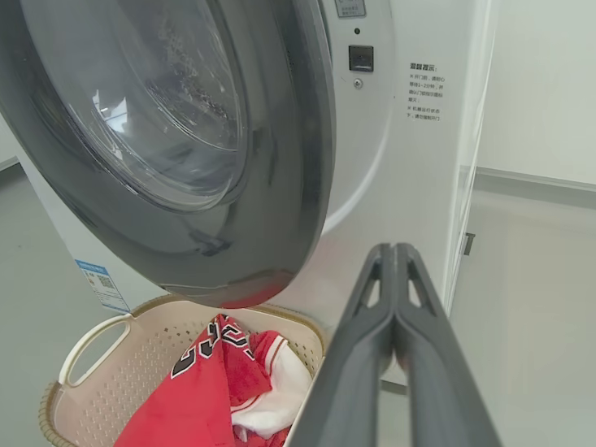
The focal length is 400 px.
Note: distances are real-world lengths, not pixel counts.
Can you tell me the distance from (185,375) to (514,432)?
0.448 m

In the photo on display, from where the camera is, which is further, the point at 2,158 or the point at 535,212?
the point at 2,158

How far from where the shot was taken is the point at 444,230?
14.99 inches

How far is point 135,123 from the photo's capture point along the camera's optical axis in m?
0.537

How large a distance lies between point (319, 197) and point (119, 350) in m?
0.413

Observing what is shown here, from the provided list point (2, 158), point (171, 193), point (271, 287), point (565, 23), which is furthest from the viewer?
point (2, 158)

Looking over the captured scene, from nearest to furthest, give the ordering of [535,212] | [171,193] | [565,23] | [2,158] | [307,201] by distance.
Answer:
[307,201] → [171,193] → [565,23] → [535,212] → [2,158]

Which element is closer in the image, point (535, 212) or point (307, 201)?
point (307, 201)

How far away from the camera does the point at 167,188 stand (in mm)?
494

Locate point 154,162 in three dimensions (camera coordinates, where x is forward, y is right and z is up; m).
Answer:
(0.521, -0.168, 0.073)

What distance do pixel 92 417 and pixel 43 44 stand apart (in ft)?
1.414

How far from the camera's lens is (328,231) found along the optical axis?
0.442 meters

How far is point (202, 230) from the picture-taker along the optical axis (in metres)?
0.438

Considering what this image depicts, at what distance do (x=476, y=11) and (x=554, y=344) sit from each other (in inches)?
22.04

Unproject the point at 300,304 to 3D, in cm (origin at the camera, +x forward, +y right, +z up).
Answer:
(53.4, 0.4, -10.7)

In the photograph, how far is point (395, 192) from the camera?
382mm

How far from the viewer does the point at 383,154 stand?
367 mm

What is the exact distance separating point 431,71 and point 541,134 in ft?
2.283

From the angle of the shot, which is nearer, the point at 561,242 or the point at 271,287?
the point at 271,287

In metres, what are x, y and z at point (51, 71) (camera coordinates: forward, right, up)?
(0.512, -0.274, 0.171)

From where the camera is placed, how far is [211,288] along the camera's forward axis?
1.459ft

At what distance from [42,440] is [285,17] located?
0.658 meters

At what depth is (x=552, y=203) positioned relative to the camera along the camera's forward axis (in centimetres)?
93.6
